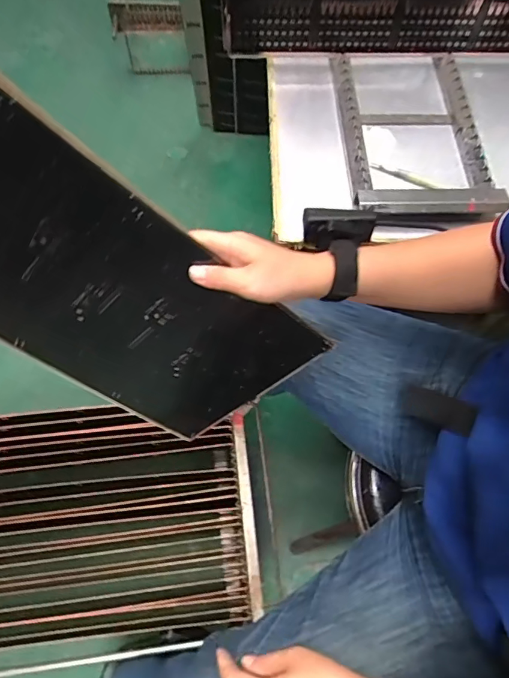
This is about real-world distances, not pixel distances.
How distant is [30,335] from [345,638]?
44.7cm

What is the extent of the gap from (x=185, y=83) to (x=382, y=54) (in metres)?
0.816

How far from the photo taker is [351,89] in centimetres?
71.4

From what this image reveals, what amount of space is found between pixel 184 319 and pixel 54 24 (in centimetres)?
143.7

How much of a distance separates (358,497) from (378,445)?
0.308 feet

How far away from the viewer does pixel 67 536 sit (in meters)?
0.695

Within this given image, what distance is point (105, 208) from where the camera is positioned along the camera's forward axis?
1.264ft

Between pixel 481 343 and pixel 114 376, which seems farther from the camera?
pixel 481 343

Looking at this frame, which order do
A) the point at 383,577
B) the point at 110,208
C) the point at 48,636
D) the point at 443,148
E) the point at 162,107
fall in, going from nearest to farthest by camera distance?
the point at 110,208, the point at 383,577, the point at 48,636, the point at 443,148, the point at 162,107

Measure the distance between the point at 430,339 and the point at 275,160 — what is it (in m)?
0.333

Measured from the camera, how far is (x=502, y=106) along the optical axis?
2.341ft

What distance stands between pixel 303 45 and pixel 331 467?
2.567 feet

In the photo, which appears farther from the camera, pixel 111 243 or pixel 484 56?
pixel 484 56

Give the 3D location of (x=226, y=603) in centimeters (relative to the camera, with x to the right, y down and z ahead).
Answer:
(-4.0, 38.3, 66.1)

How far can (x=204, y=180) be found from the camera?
4.428 ft

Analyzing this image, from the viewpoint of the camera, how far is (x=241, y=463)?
30.57 inches

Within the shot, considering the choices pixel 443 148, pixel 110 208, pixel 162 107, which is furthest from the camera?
pixel 162 107

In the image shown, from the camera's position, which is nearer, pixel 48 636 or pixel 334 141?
pixel 48 636

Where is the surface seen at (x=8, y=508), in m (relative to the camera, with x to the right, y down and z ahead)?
(-0.381, 0.263, 0.710)

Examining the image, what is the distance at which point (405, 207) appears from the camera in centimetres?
59.6

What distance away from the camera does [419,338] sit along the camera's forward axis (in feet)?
1.855

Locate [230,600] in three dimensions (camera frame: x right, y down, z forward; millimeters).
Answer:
(-34, 380, 666)

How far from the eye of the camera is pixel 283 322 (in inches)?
18.58
